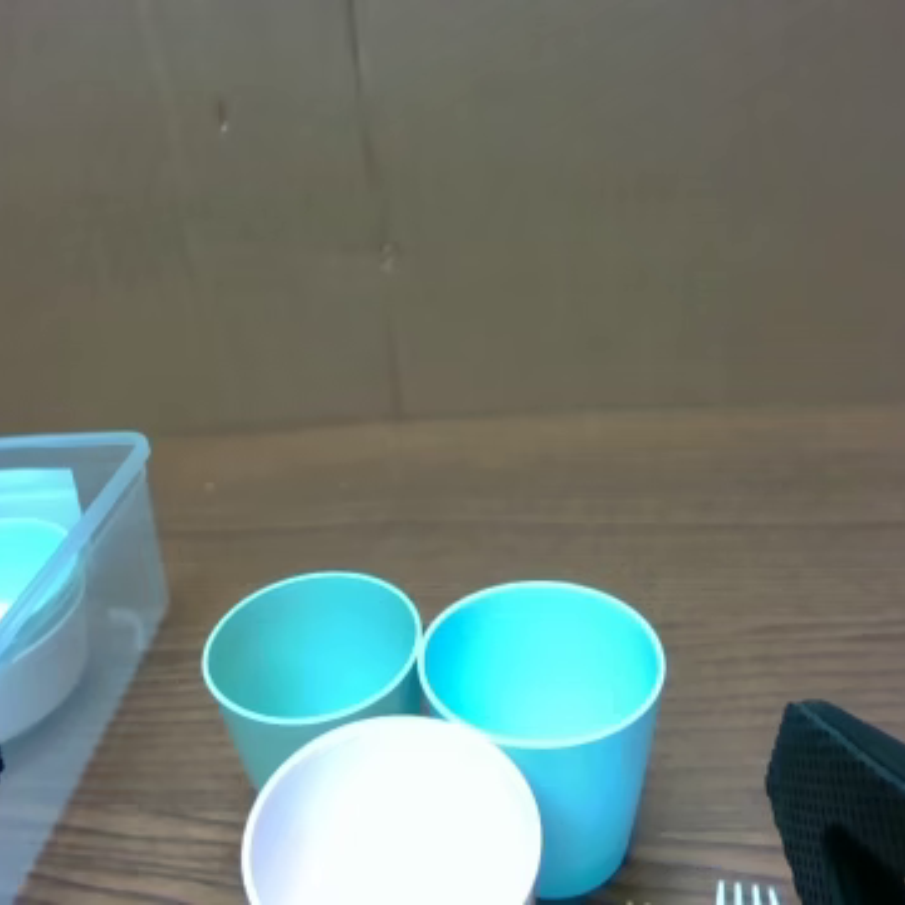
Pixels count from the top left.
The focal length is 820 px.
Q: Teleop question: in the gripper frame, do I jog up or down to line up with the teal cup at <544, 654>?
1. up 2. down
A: 2
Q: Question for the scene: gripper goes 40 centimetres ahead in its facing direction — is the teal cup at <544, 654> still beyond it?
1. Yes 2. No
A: 2
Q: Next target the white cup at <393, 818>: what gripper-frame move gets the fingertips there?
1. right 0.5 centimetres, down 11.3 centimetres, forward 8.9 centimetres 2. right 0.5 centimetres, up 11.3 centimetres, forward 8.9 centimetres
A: 1
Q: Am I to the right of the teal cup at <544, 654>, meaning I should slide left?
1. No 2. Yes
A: 1
